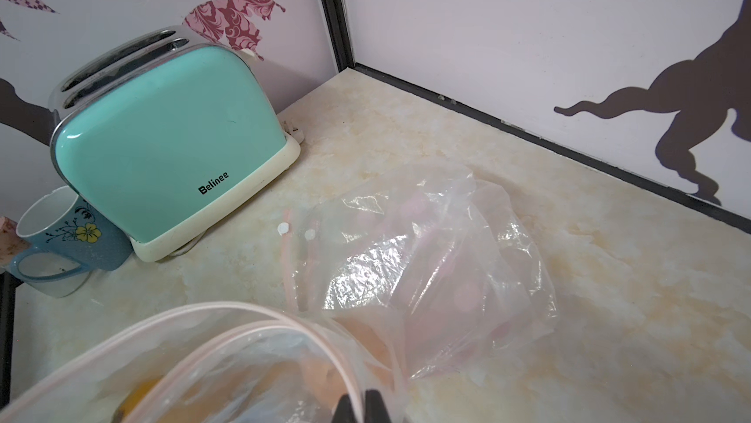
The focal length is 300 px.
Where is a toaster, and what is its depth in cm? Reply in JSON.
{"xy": [170, 139], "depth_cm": 35.3}
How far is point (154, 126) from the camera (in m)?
0.34
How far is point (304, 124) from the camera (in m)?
0.55
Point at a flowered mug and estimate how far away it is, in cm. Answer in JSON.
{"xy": [61, 225], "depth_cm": 36.7}
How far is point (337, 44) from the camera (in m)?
0.63
